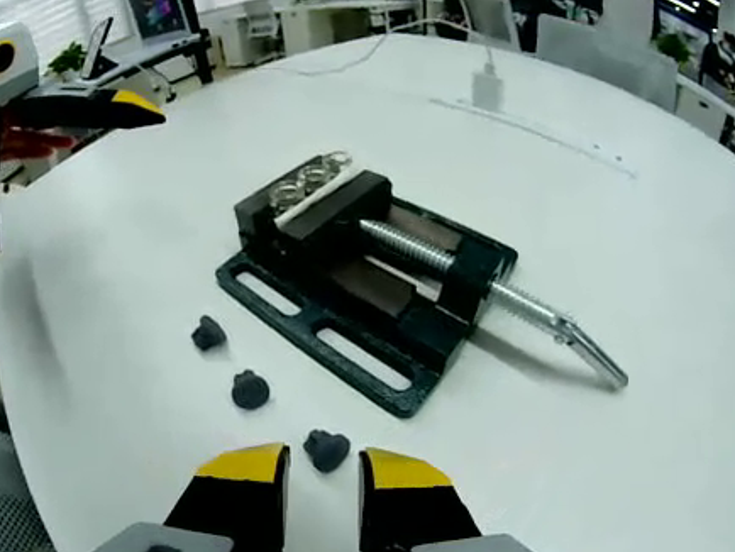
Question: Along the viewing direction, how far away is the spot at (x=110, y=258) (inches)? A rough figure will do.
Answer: 9

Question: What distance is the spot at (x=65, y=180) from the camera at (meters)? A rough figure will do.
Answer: 0.36

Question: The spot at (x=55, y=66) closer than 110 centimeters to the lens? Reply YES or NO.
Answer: NO

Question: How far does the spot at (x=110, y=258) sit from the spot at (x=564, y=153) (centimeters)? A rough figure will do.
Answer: 47

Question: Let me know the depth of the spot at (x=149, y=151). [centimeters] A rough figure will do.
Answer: 39

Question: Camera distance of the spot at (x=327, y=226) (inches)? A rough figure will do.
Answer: 7

